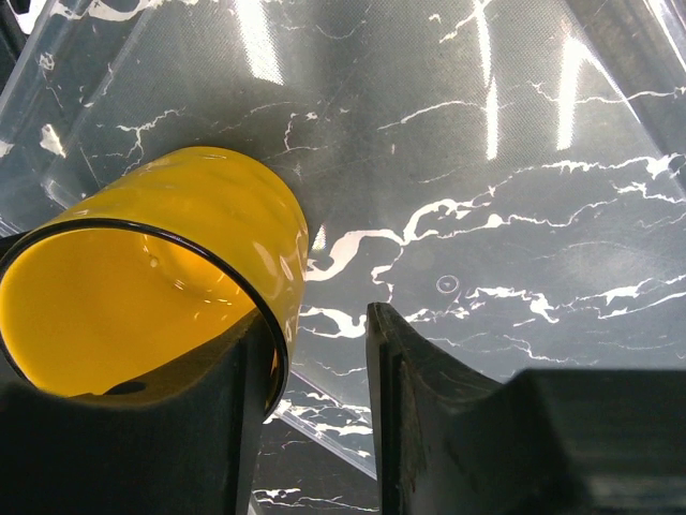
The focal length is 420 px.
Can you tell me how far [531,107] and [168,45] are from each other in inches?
5.60

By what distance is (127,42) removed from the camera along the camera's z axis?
159 millimetres

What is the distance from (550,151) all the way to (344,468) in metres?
0.242

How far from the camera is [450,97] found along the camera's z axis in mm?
164

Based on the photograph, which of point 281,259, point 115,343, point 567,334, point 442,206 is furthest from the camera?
point 567,334

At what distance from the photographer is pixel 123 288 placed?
0.172m

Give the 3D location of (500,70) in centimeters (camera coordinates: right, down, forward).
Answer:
(5.9, -7.2, 15.8)

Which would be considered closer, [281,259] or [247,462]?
[247,462]

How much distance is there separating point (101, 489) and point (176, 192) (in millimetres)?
98

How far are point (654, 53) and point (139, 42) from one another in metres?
0.190

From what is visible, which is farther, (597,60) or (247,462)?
(597,60)

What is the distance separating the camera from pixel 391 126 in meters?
0.171

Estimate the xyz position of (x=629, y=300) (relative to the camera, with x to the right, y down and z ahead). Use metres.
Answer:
(0.144, 0.020, 0.210)

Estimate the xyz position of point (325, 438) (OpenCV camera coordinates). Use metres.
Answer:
(-0.012, 0.116, 0.277)

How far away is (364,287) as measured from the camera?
213 mm

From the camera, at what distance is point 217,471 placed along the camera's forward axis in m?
0.075

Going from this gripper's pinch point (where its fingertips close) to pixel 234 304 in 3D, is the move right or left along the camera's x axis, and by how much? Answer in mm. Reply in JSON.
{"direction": "left", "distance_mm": 44}

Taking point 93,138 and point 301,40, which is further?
point 93,138

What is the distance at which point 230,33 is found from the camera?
156mm

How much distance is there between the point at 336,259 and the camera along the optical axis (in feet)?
0.673

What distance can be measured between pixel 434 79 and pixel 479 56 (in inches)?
0.71

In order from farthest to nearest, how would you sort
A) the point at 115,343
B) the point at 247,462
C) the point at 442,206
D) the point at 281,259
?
the point at 442,206
the point at 115,343
the point at 281,259
the point at 247,462

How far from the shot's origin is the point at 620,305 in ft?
0.693

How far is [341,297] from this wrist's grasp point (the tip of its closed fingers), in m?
0.068

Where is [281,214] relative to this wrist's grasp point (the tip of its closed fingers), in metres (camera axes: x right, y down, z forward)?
(-0.015, -0.035, 0.010)

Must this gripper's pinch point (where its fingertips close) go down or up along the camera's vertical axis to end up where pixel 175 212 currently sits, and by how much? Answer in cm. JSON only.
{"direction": "up", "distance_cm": 3.0}

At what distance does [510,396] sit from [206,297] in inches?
7.11
